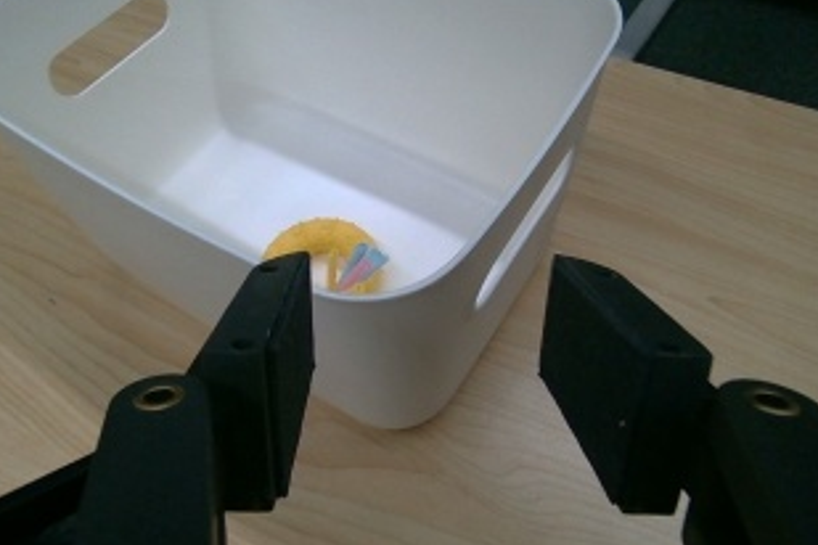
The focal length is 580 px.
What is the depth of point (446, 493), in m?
0.272
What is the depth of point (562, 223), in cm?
34.6
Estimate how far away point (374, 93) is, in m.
0.359
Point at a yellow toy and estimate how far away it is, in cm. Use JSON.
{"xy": [329, 252], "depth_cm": 32.6}
